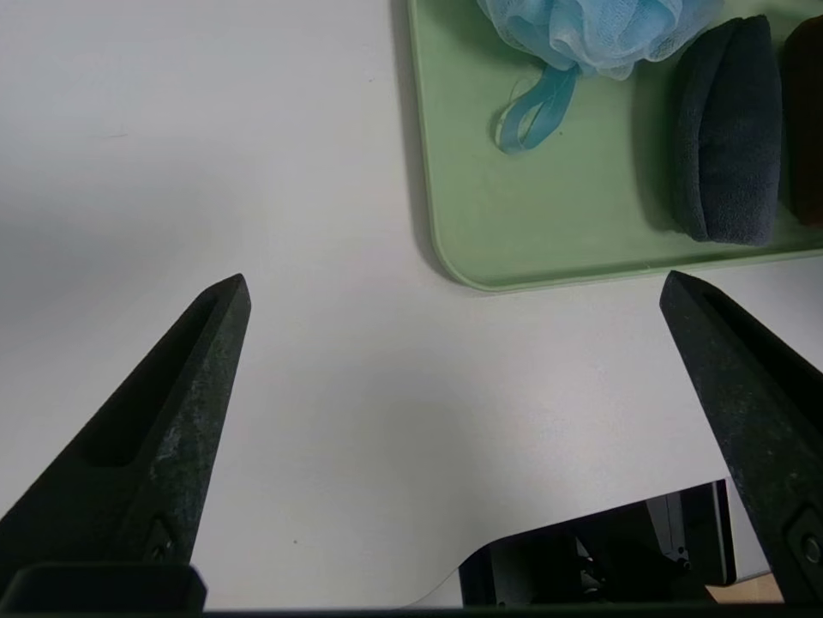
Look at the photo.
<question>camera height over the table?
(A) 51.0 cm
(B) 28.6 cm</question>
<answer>(B)</answer>
